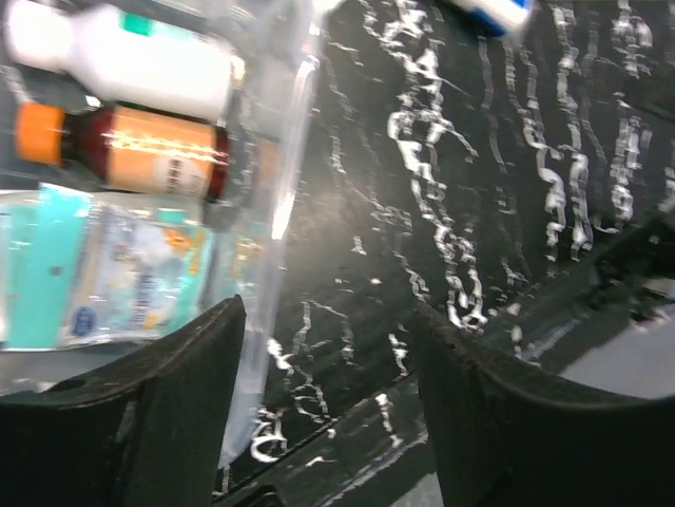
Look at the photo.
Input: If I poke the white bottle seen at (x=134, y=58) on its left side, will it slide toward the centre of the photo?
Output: yes
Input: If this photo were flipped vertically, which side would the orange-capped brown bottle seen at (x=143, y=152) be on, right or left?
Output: left
